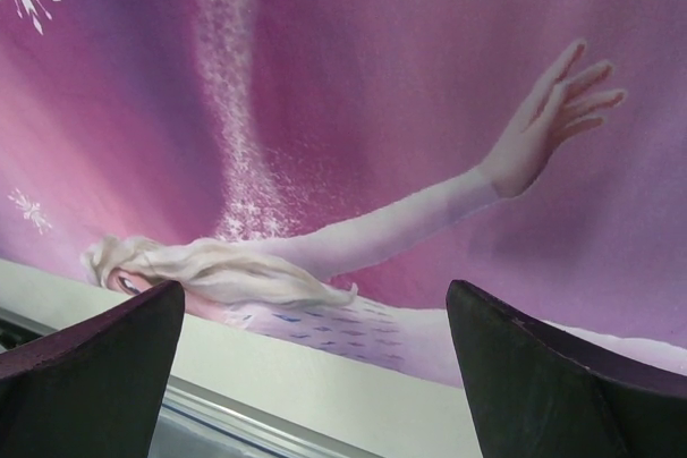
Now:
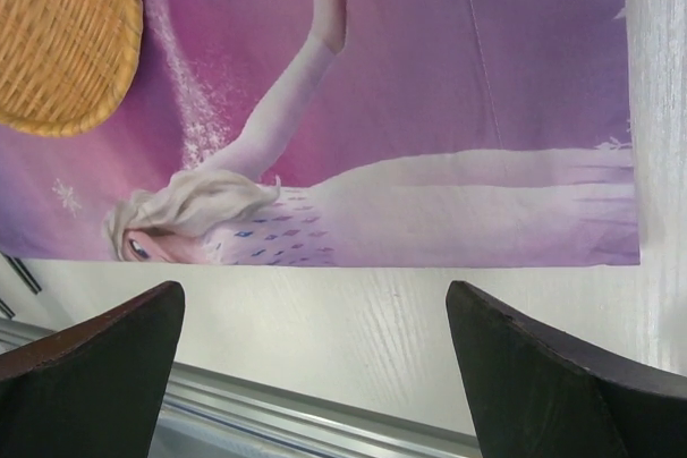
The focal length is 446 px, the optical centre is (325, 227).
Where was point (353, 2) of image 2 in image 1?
[568, 158]
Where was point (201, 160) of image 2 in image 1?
[244, 238]
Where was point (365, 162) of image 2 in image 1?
hidden
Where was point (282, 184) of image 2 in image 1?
[360, 293]
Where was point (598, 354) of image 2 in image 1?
on the gripper
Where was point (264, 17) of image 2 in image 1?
[409, 130]
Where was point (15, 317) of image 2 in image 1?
out of view
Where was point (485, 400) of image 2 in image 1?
on the gripper
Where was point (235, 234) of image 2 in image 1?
[274, 314]
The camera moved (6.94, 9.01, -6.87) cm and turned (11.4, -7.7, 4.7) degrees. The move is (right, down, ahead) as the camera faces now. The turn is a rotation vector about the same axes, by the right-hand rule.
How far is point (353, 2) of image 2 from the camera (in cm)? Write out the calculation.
In image 1: (568, 158)
Lens distortion: small
Corrected for the turn = (568, 158) rotated by (-11.4, 7.7, -4.7) degrees = (644, 222)
Disparity in x = 644 − 353 = 291 px
Pixels from centre = 644 − 325 = 319 px
Depth = (focal length × move right − pixels from centre × move ahead) / disparity = (446 × 6.94 − 319 × (-6.87)) / 291 = (3095.24 − (-2191.53)) / 291 = 5286.77 / 291 = 18.2 cm
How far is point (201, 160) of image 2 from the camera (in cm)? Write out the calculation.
In image 1: (244, 238)
Lens distortion: small
Corrected for the turn = (244, 238) rotated by (-11.4, 7.7, -4.7) degrees = (308, 332)
Disparity in y = 332 − 160 = 172 px
Pixels from centre = 332 − 227 = 105 px
Depth = (focal length × move down − pixels from centre × move ahead) / disparity = (446 × 9.01 − 105 × (-6.87)) / 172 = (4018.46 − (-721.35)) / 172 = 4739.81 / 172 = 27.6 cm
